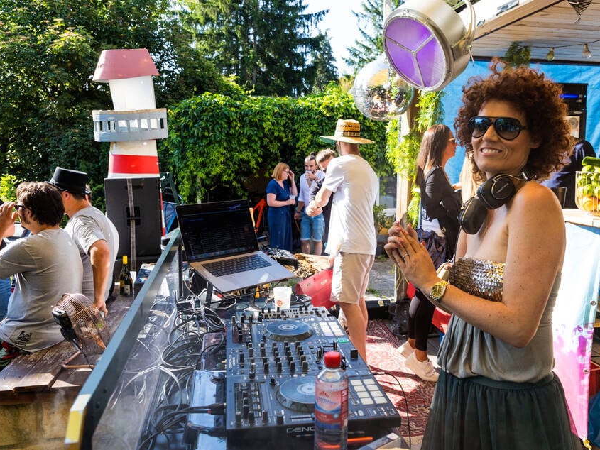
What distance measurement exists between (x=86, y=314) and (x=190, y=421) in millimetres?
988

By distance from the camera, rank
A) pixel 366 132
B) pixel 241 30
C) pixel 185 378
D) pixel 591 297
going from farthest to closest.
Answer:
1. pixel 241 30
2. pixel 366 132
3. pixel 591 297
4. pixel 185 378

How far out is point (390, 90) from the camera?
11.0ft

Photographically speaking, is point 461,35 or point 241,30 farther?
point 241,30

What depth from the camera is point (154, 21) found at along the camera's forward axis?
14000 mm

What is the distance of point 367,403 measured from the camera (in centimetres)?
133

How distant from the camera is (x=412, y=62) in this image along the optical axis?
7.46 feet

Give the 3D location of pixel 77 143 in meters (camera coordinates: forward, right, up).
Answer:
(11.31, -5.53, 2.01)

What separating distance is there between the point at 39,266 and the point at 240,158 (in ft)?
19.7

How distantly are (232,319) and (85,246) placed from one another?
1.75 metres

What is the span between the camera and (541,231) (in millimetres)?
1203

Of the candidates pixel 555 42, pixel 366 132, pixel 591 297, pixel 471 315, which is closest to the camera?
pixel 471 315

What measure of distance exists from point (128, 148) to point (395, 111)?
202 cm

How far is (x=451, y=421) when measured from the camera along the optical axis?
1444mm

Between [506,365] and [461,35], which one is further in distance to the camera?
[461,35]

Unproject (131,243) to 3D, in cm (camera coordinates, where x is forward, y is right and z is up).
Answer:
(412, -152, -17)

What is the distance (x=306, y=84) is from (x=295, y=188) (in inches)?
738

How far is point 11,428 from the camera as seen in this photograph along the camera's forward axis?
2.44 m

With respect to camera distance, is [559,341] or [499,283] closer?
[499,283]

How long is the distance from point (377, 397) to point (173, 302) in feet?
4.06

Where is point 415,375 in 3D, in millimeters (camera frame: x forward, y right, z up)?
(3770, 946, -1234)

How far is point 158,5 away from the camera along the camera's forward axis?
14.5 m

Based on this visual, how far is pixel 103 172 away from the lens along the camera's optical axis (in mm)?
11455
